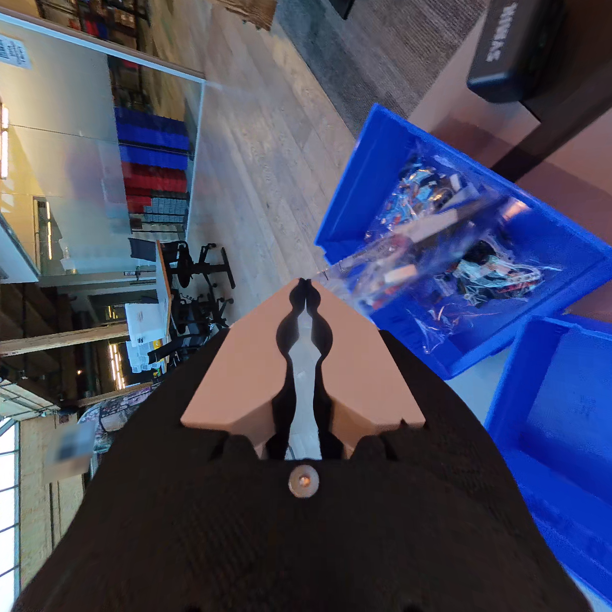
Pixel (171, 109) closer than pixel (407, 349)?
Nope
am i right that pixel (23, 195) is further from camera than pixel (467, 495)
Yep
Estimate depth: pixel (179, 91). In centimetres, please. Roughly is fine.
385 cm
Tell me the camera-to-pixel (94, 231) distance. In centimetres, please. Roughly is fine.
425 cm
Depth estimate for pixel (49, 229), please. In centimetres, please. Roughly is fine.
422 cm
